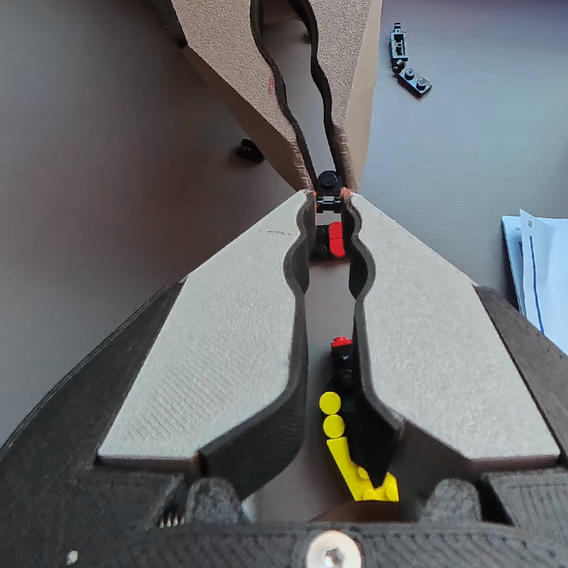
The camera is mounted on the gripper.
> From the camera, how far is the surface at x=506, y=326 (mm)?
I'd say 83 millimeters.
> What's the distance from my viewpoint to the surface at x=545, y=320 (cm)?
Depth: 17.2 centimeters.
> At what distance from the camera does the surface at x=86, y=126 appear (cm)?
Depth: 23.3 centimeters.
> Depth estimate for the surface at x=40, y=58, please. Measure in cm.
Around 24.6 centimeters.
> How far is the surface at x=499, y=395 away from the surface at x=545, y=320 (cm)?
About 12.1 centimeters apart.
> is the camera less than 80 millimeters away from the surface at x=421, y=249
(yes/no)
no
